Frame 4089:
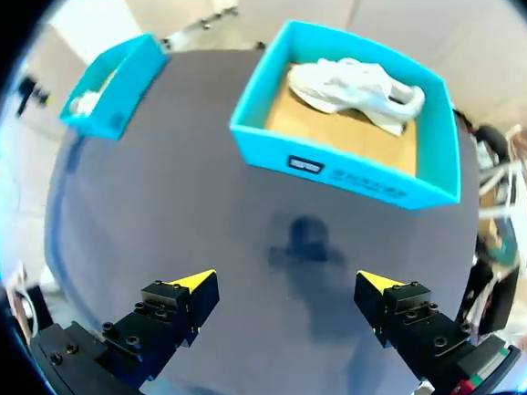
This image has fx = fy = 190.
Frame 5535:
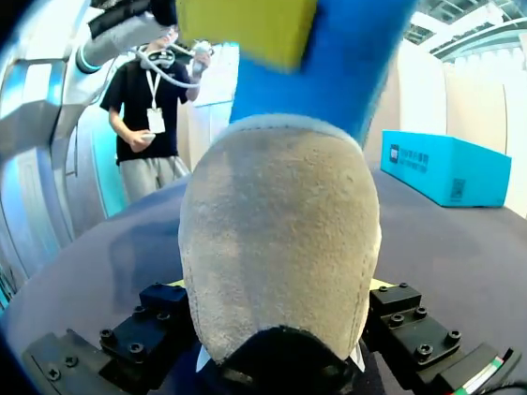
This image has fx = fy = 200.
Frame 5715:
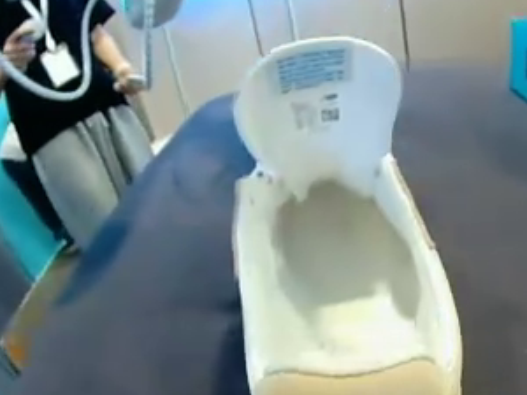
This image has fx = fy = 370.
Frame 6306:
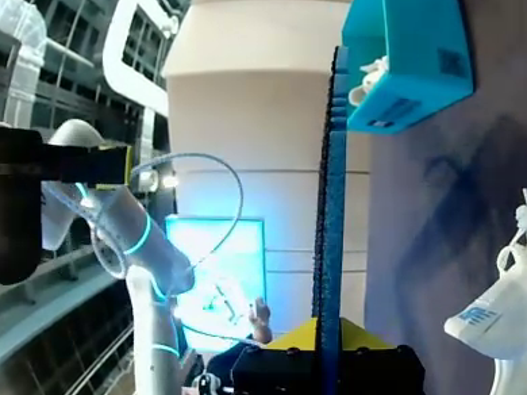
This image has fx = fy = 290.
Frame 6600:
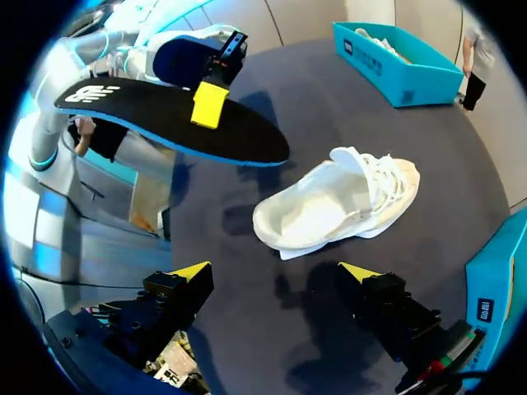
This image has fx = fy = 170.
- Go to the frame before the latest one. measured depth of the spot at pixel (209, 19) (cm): 176
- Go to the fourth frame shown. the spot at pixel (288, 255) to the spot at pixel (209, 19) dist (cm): 185
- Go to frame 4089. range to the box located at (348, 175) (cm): 27
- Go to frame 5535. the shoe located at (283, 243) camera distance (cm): 6
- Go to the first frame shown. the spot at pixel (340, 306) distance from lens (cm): 31
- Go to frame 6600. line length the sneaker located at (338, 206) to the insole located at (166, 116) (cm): 26
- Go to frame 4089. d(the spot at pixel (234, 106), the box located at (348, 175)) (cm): 29
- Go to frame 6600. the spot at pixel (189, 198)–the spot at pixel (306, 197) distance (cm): 30
